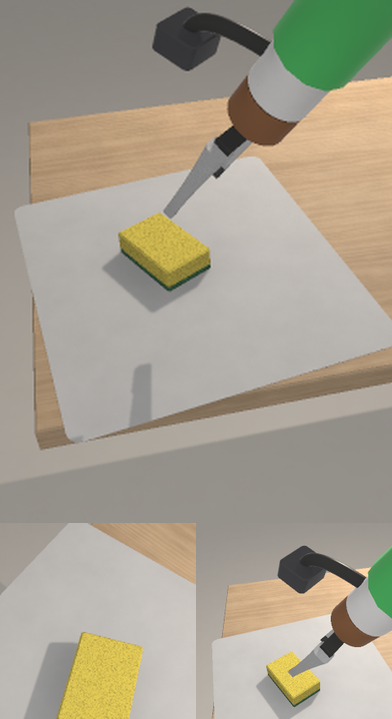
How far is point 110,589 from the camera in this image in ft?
1.053

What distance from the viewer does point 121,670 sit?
0.247m

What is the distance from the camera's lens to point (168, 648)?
29.3 cm

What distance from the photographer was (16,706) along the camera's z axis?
9.92 inches
